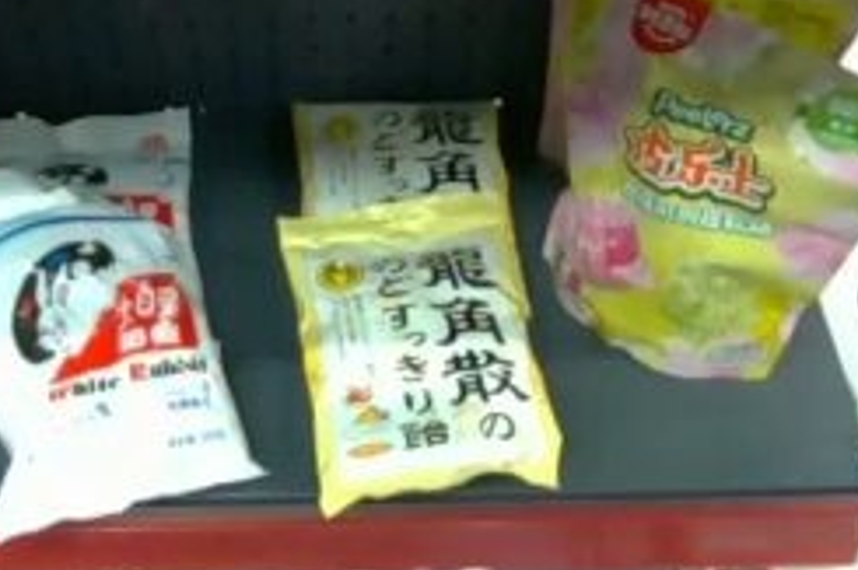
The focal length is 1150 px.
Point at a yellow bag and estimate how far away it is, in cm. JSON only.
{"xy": [429, 393], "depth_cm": 60.2}
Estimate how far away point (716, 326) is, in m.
0.609
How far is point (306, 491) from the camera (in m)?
0.588
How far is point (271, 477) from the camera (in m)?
0.591
